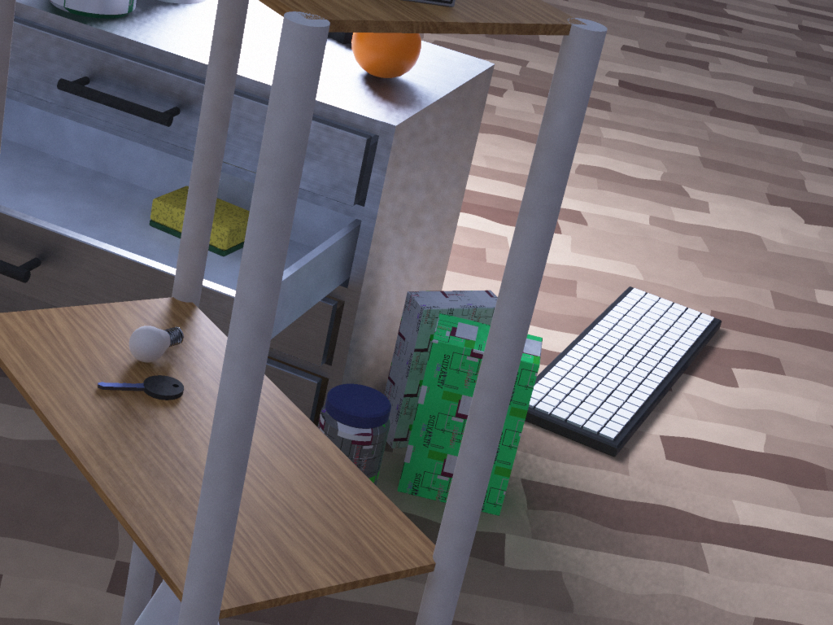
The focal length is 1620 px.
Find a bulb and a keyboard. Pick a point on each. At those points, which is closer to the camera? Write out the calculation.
Bulb: pixel (153, 342), depth ≈ 103.6 cm
Keyboard: pixel (618, 370), depth ≈ 189.5 cm
Depths: 103.6 < 189.5
Closer: bulb
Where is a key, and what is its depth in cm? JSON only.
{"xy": [150, 387], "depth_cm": 101.3}
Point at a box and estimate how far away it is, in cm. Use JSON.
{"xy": [452, 409], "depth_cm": 154.2}
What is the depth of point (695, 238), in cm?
239.7
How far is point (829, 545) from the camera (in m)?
1.66
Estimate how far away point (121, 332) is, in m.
1.08
